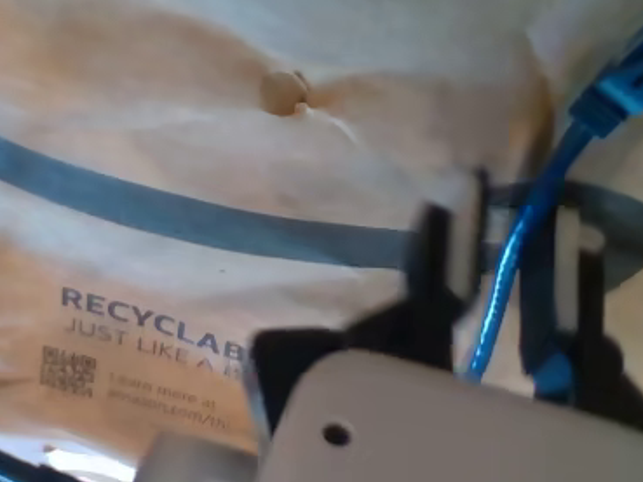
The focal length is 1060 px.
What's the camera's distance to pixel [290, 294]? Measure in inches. 14.3 in.
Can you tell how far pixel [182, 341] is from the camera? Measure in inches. 15.9 in.
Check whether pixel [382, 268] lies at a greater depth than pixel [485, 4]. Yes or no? Yes.
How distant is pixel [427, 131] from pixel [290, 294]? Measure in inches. 3.7 in.
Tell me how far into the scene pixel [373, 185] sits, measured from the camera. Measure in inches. 12.3 in.
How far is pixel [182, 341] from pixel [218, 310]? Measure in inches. 1.2 in.
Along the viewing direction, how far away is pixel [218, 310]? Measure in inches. 15.0 in.
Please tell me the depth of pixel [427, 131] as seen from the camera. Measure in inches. 11.5 in.
